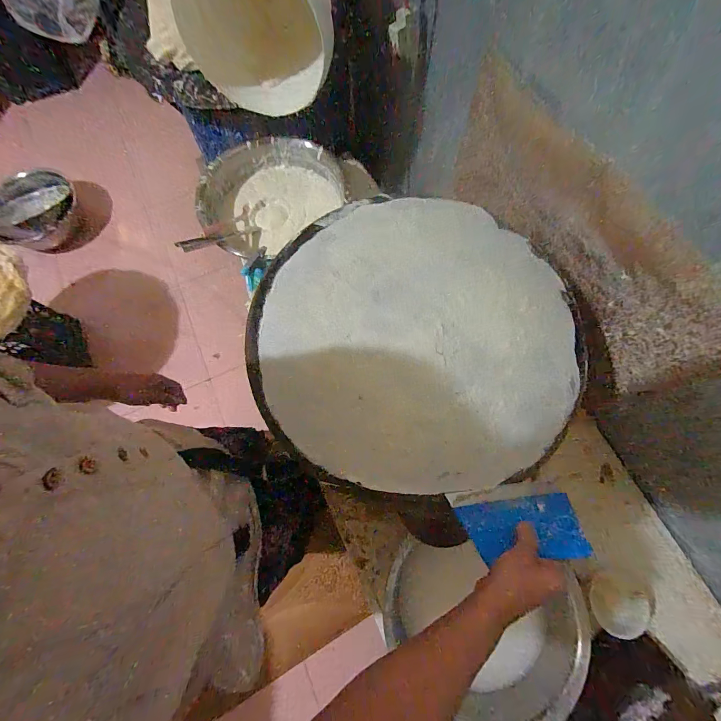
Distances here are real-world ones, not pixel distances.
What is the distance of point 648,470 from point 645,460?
23mm

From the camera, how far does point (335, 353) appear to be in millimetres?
531

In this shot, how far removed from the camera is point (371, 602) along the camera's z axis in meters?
0.629

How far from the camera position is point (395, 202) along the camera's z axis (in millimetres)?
586

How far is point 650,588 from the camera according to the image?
612 millimetres

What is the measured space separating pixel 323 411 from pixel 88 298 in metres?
1.379

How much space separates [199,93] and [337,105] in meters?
0.328

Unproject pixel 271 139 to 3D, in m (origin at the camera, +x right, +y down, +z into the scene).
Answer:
(-0.219, -0.542, 0.821)

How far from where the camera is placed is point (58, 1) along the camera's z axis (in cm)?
115.2

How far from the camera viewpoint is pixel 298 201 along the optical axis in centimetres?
84.7

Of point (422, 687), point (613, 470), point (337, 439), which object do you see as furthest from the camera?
point (613, 470)

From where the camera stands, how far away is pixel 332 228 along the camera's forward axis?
1.905 ft

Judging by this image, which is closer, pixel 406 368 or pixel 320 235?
pixel 406 368

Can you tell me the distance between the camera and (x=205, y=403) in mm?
1298

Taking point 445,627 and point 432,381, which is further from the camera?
point 432,381

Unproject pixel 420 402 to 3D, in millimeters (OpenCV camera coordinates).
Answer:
(92, 65, 510)

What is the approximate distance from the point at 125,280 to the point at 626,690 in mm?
1873

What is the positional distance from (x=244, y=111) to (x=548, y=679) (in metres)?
1.238

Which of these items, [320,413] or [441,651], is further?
[320,413]

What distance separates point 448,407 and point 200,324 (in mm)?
1256

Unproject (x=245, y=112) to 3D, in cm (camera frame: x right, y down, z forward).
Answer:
(-26.2, -56.6, 76.4)

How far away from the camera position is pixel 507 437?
0.496 meters

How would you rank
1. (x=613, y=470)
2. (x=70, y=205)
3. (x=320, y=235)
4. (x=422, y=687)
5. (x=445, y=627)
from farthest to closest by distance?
(x=70, y=205) > (x=613, y=470) > (x=320, y=235) > (x=445, y=627) > (x=422, y=687)
